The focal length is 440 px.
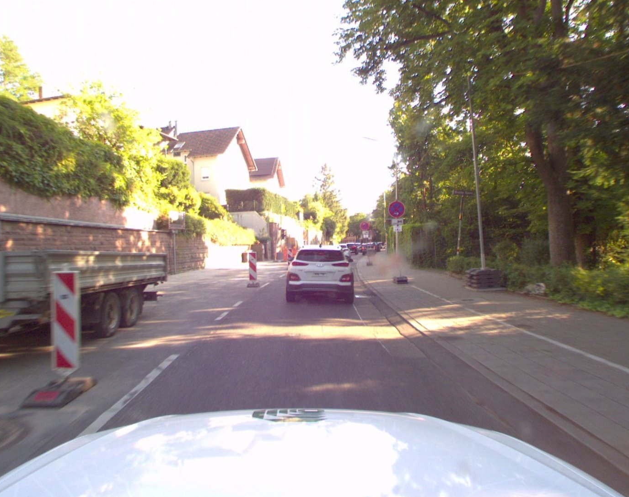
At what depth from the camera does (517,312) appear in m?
8.82

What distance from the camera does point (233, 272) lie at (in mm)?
24928

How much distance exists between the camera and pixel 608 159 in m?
8.25

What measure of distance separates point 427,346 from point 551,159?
959 cm

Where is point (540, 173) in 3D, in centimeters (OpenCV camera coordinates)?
(657, -219, 1356)

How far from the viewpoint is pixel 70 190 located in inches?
604

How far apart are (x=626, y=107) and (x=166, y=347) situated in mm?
8232

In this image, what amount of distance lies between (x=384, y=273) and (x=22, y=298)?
1824cm

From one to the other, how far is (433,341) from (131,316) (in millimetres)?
5588

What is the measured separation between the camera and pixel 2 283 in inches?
204

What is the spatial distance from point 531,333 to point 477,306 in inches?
112

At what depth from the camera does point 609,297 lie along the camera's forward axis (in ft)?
28.4

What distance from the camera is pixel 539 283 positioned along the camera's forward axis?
11.3 metres

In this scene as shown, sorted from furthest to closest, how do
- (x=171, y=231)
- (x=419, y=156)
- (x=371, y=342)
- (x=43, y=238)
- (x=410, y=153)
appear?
1. (x=419, y=156)
2. (x=410, y=153)
3. (x=171, y=231)
4. (x=43, y=238)
5. (x=371, y=342)

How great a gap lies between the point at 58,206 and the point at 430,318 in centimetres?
1307

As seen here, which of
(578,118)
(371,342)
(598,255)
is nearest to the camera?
(371,342)

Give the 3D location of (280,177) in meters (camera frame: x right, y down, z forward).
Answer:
(-6.16, -12.02, 75.79)

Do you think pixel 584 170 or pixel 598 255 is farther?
pixel 598 255

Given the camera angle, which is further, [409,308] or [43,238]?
[43,238]

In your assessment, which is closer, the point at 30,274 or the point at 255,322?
the point at 30,274

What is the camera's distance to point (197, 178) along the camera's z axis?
48.6 meters

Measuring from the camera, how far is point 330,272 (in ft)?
36.8

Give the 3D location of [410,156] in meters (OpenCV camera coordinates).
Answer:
(5.60, -5.43, 27.04)
